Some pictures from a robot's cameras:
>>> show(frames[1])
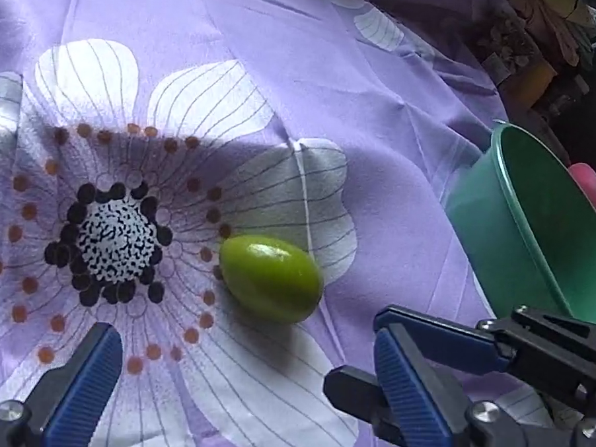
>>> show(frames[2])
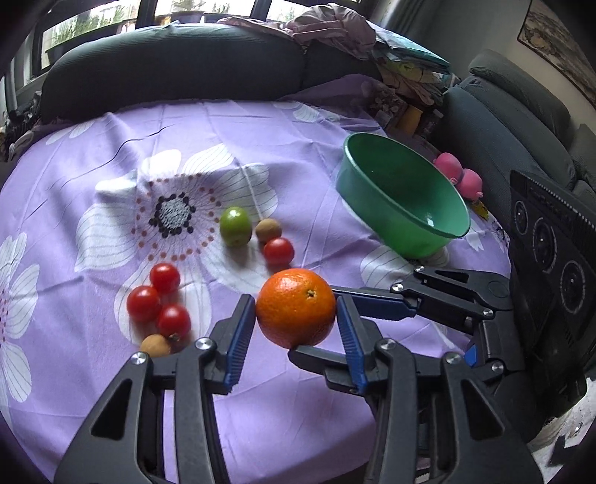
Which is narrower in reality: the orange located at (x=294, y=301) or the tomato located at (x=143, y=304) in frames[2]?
The tomato.

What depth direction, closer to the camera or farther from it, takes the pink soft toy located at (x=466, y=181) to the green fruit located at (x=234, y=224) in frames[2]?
Closer.

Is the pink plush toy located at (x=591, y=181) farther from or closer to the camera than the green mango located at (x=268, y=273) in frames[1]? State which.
Farther.

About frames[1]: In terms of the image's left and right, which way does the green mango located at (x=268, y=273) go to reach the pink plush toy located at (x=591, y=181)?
Right.

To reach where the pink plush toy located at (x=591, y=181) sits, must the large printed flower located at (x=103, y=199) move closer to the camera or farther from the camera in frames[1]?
Farther.

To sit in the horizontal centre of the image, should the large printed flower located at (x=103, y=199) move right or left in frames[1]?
Right.

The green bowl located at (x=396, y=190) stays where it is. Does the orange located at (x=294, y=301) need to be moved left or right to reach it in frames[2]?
Right.

